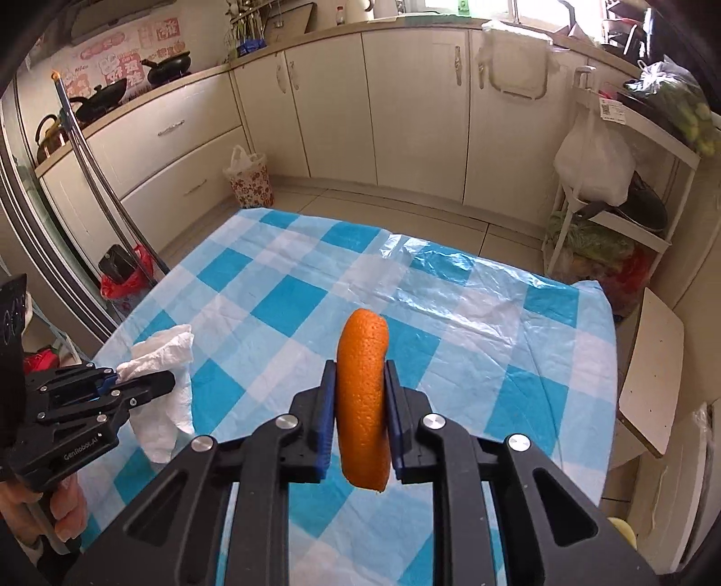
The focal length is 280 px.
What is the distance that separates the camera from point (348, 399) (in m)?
0.100

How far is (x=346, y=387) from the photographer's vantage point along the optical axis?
104 mm

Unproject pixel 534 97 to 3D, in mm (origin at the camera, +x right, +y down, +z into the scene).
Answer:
(459, -541, 471)

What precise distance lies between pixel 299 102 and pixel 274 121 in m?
0.198

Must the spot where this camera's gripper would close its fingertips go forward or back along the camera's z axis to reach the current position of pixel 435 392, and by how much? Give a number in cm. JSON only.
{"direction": "forward", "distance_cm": 5.2}

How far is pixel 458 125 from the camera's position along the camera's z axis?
0.740 meters

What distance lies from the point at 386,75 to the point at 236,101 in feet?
2.742

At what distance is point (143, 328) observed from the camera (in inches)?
9.84

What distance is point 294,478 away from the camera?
0.064 m

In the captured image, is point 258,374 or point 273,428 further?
point 258,374

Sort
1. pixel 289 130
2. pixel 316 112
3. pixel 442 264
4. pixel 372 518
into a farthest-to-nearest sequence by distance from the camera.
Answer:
pixel 289 130 → pixel 316 112 → pixel 442 264 → pixel 372 518

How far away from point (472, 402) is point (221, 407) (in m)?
0.188

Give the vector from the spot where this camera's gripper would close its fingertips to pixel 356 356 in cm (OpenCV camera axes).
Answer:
(-0.3, -1.4, -1.7)

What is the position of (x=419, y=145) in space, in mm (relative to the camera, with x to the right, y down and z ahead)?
(214, -566, 875)

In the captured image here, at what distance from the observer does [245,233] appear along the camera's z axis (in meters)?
0.337

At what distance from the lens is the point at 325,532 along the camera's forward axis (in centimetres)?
12.6

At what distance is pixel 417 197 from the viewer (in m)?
1.058

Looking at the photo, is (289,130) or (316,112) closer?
(316,112)

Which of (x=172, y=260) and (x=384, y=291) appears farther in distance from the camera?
(x=172, y=260)

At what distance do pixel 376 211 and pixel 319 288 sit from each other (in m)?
0.953

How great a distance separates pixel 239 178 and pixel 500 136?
3.515 ft

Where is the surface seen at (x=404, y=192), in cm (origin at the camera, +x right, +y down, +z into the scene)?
(18.2, -45.2, 106.9)

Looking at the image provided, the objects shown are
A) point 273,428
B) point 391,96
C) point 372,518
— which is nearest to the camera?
point 273,428

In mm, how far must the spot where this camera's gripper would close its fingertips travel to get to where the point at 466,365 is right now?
98

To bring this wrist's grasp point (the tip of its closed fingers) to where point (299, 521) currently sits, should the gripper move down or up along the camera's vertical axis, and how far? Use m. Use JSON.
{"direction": "down", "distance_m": 0.101}

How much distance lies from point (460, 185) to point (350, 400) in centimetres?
100.3

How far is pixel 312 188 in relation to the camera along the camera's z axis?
52.03 inches
